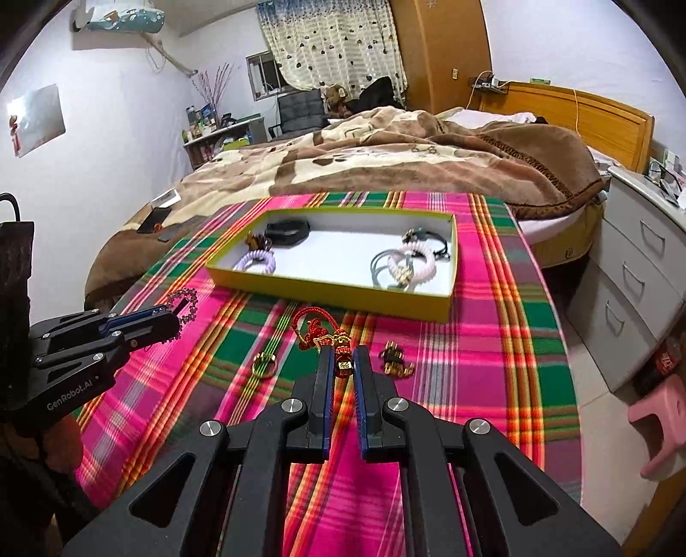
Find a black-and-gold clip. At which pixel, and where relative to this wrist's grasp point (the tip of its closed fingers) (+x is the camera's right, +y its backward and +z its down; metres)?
(395, 362), offset (0.040, -0.062, 0.020)

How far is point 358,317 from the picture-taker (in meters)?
0.243

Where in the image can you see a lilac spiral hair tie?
(255, 260)

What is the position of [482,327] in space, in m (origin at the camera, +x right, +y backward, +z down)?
(0.125, -0.208, 0.036)

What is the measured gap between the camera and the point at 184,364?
0.741 ft

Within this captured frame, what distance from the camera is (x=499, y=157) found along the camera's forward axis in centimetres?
74.6

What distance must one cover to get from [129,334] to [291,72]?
2.801m

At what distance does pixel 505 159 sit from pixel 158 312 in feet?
3.349

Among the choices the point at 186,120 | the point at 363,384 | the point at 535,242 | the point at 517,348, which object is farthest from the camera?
the point at 186,120

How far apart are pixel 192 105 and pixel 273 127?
1003 millimetres

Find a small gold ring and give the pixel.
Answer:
[263,364]

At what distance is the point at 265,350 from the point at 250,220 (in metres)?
0.317

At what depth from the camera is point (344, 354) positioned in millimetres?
129

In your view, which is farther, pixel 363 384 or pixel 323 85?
pixel 323 85

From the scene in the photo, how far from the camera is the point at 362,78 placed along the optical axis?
2022 mm

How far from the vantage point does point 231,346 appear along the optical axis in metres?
0.237

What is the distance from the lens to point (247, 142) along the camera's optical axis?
6.766ft

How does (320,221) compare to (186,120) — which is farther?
(186,120)

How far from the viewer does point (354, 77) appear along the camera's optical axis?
201.1 centimetres

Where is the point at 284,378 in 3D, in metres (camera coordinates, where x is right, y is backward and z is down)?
(-0.047, -0.204, 0.075)

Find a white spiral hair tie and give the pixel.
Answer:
(413, 262)

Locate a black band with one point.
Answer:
[286,231]
